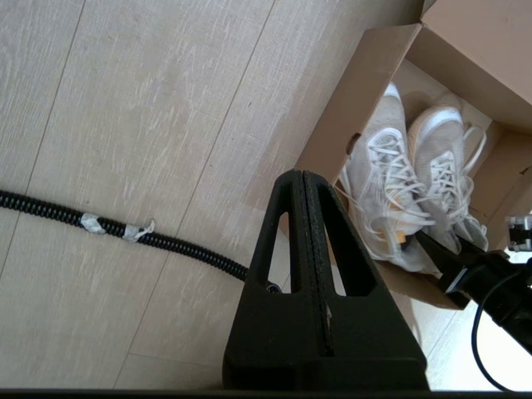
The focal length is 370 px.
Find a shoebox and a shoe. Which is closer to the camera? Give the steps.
Shoebox: at (513, 55), depth ≈ 45.2 cm
Shoe: at (384, 188), depth ≈ 51.8 cm
Compare the depths: 45.2 < 51.8
Closer to the camera: shoebox
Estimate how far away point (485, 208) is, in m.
0.592
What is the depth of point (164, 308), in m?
0.604
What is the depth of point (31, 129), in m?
0.473
